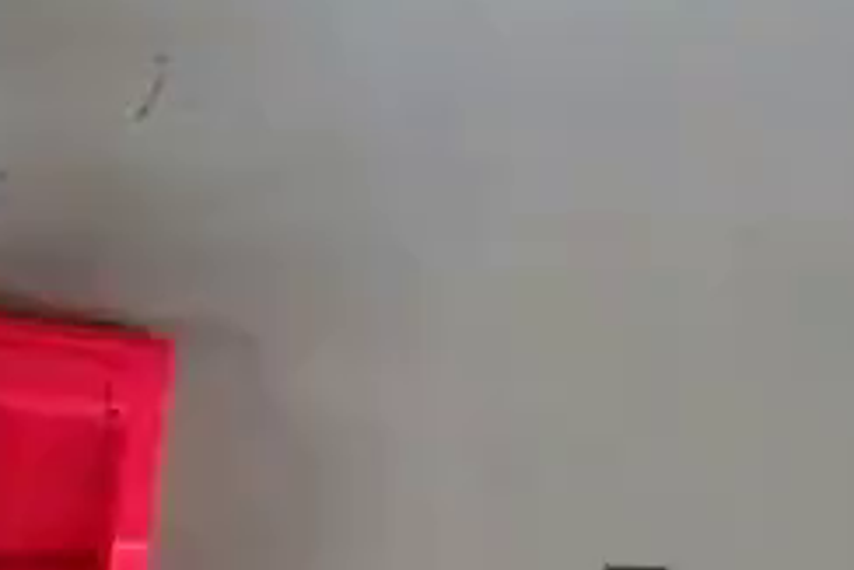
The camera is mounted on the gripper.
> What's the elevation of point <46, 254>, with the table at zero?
Relative to the table, the height of point <46, 254> is 0.0 cm.
